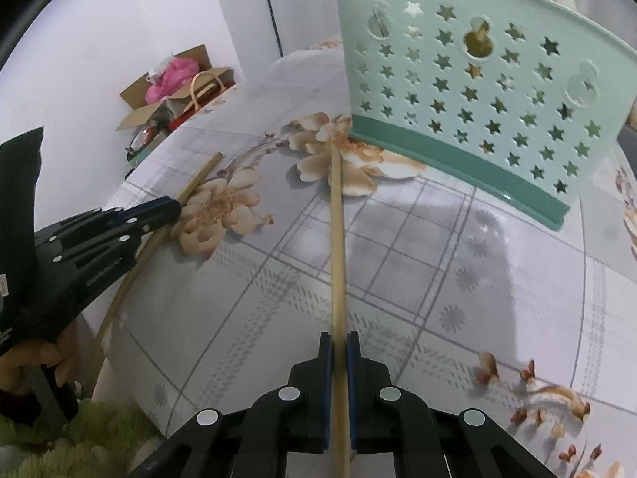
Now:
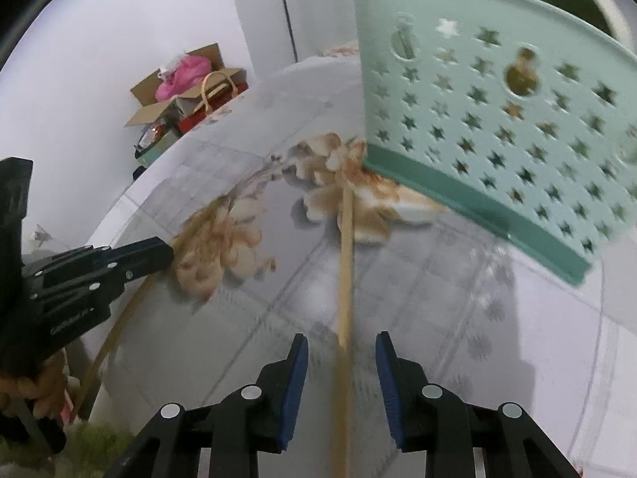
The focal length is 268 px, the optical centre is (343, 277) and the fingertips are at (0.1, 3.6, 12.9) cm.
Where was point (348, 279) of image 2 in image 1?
[339, 226]
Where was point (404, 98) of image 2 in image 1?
[381, 71]
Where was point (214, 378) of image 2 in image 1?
[217, 323]
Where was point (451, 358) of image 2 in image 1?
[441, 290]
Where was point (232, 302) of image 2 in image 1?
[234, 254]
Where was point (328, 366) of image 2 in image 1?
[324, 300]
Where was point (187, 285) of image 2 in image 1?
[190, 246]
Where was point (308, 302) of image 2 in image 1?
[304, 247]
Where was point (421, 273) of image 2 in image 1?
[407, 218]
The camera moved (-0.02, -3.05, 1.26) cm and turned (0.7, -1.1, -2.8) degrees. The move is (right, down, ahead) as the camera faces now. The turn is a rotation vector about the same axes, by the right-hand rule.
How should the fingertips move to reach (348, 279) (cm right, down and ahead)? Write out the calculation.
In image 1: (339, 226)
Lens distortion: small
Without the rotation = (339, 226) rotated by (-0.7, 1.1, 2.8) degrees = (347, 229)
Disparity in y = 229 - 279 = -50 px
Pixels from centre = 229 - 277 = -48 px
Depth = (focal length × move down - pixels from centre × move ahead) / disparity = (268 × (-3.05) - (-48) × 1.26) / (-50) = (-817.4 - (-60.48)) / (-50) = -756.92 / (-50) = 15.1 cm
Right of the camera = (x - centre x) × depth / focal length = (348 - 343) × 15.1 / 268 = 0.3 cm
Down from the camera = (y - centre y) × depth / focal length = (279 - 277) × 15.1 / 268 = 0.1 cm
From the fingertips = (right, down, depth) - fingertips = (0.3, 0.1, 15.1) - (0.1, 3.6, 12.9) = (0.2, -3.5, 2.2) cm
Between the fingers? no
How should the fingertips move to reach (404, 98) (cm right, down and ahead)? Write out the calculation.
In image 1: (381, 71)
Lens distortion: too large to triangulate
Depth ≈ 12.5 cm
Right of the camera ≈ 3.5 cm
Down from the camera ≈ -10.1 cm
From the fingertips = (right, down, depth) - fingertips = (3.5, -10.1, 12.5) - (0.1, 3.6, 12.9) = (3.4, -13.7, -0.4) cm
Between the fingers? no
